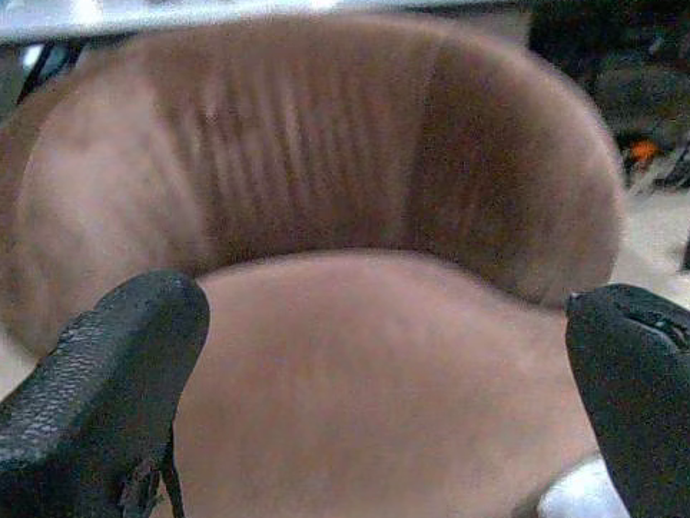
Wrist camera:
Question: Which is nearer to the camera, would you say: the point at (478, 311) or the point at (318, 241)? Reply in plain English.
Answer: The point at (478, 311) is closest.

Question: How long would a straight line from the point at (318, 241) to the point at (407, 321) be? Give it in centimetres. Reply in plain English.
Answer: Looks like 25 centimetres.

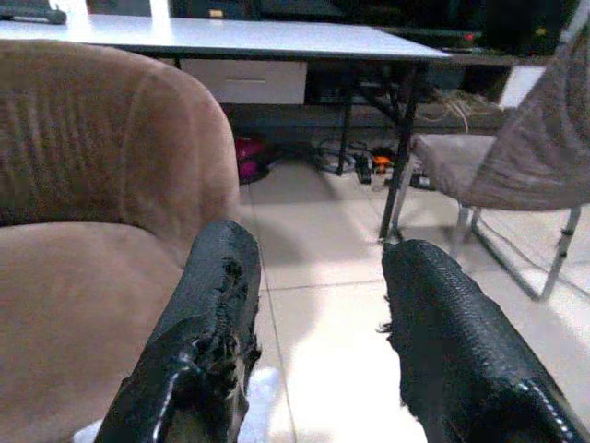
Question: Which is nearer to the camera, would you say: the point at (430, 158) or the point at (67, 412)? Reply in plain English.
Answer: The point at (67, 412) is closest.

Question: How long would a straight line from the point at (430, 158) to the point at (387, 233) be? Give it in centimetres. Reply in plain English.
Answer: Looks like 36 centimetres.

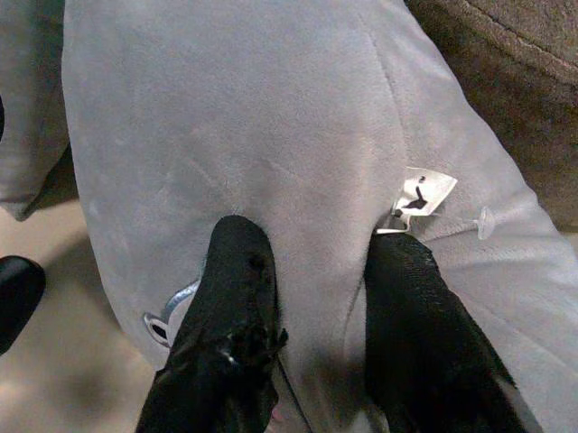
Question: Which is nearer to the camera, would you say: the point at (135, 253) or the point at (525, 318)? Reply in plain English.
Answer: The point at (525, 318) is closest.

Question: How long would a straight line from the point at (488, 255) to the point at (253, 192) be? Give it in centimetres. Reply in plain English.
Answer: Looks like 7 centimetres.

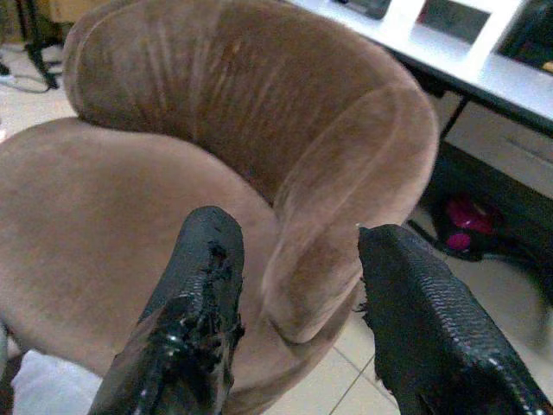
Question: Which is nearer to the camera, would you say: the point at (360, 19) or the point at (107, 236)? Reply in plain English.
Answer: The point at (107, 236) is closest.

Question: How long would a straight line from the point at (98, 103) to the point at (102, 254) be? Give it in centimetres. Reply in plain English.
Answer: Looks like 44 centimetres.

